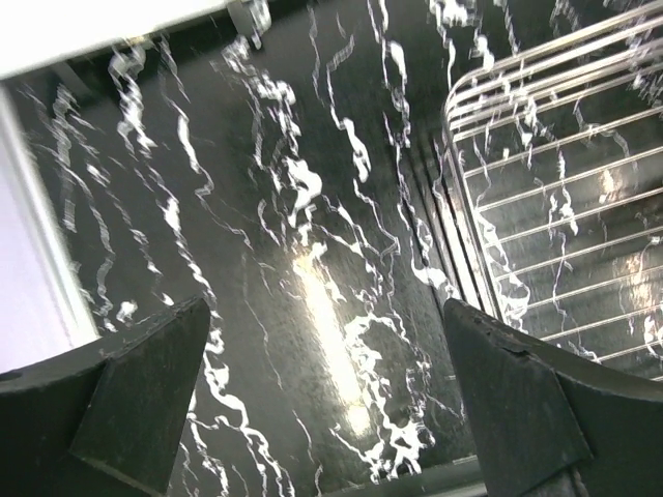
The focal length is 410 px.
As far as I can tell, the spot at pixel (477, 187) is 34.6 cm from the camera.
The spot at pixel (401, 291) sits 36.0 cm from the camera.
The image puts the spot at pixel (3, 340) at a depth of 36.0 cm.
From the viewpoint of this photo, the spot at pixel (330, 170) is 35.3 cm away.
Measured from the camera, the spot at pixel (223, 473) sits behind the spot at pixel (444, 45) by 5.5 cm.
